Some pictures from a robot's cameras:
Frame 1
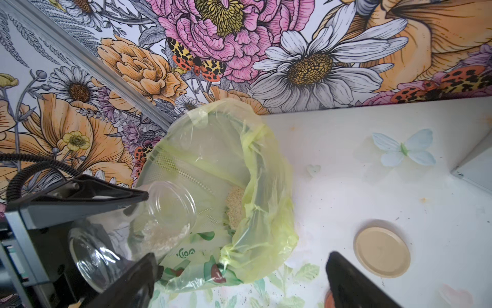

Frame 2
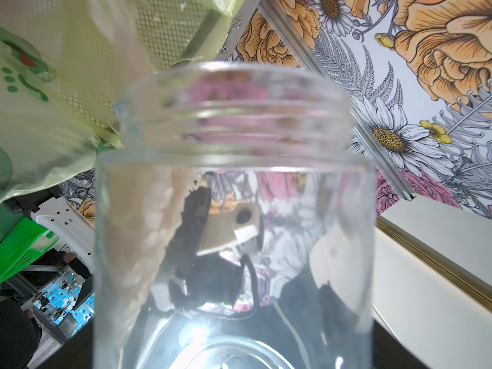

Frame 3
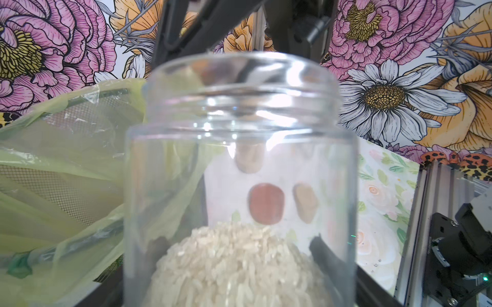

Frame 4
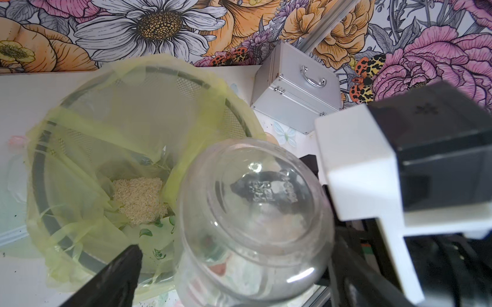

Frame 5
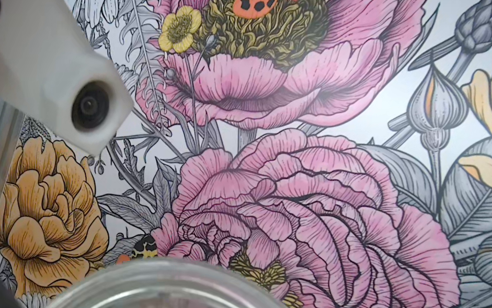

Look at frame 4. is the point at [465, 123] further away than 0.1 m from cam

nope

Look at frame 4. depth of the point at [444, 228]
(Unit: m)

Looks like 0.076 m.

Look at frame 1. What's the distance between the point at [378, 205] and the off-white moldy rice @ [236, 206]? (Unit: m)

About 0.311 m apart.

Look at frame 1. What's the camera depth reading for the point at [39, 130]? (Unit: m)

0.460 m or so.

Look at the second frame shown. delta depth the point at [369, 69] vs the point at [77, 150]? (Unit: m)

The point at [369, 69] is farther by 0.386 m.

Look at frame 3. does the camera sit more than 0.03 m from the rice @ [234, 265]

yep

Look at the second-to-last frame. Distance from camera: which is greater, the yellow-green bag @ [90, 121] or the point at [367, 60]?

The point at [367, 60], I'd say.

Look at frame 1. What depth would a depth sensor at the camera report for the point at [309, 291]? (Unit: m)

It's 0.356 m away.

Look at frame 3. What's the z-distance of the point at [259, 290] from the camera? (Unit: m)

The point at [259, 290] sits about 0.059 m away.

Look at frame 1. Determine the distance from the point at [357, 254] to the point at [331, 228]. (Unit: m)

About 0.061 m apart.

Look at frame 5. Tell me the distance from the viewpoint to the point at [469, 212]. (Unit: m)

Approximately 0.388 m.

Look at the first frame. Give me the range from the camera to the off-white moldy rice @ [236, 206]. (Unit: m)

Roughly 0.435 m.

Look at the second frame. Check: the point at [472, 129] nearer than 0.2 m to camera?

nope

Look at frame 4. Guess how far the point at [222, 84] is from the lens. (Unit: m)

It's 0.280 m away.

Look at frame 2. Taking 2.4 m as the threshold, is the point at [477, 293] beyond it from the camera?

nope

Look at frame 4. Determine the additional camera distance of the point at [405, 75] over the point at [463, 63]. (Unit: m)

Looks like 0.089 m.

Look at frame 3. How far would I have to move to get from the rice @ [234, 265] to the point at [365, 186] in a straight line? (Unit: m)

Roughly 0.555 m in a straight line.

